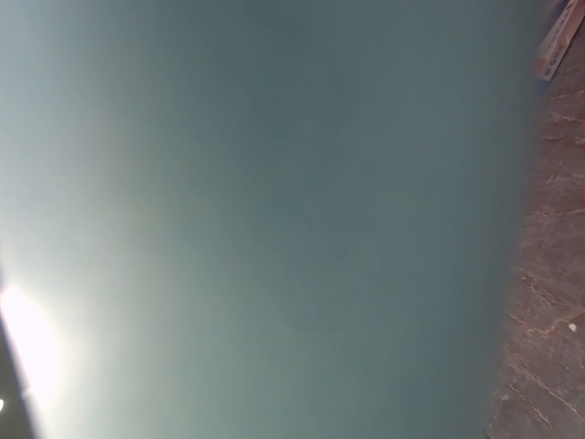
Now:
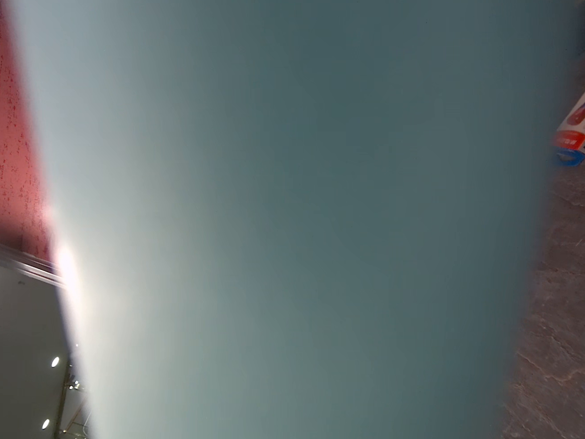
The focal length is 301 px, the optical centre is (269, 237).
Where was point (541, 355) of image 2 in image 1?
[522, 308]
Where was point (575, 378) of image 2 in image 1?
[558, 328]
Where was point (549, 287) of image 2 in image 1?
[525, 234]
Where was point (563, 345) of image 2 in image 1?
[543, 294]
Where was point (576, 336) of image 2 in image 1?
[555, 282]
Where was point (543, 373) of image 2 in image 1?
[526, 327]
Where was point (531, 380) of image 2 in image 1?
[515, 337]
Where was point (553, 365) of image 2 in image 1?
[535, 318]
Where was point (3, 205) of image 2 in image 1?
out of view
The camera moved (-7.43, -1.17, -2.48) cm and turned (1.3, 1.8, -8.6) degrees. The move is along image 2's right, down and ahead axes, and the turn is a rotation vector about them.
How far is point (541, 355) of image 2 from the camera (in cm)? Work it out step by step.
Same point in image 1: (522, 308)
Lens distortion: small, but non-square pixels can throw off triangulation
Depth ≈ 36.5 cm
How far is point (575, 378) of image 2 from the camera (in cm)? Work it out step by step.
Same point in image 1: (558, 328)
Lens distortion: small, but non-square pixels can throw off triangulation
Depth ≈ 32.6 cm
